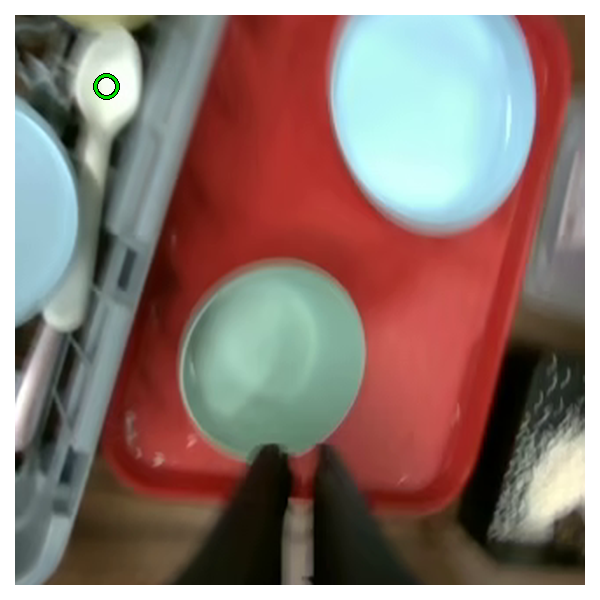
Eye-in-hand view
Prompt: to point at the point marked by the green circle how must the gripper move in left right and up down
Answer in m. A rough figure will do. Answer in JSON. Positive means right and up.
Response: {"right_m": -0.10, "up_m": 0.03}

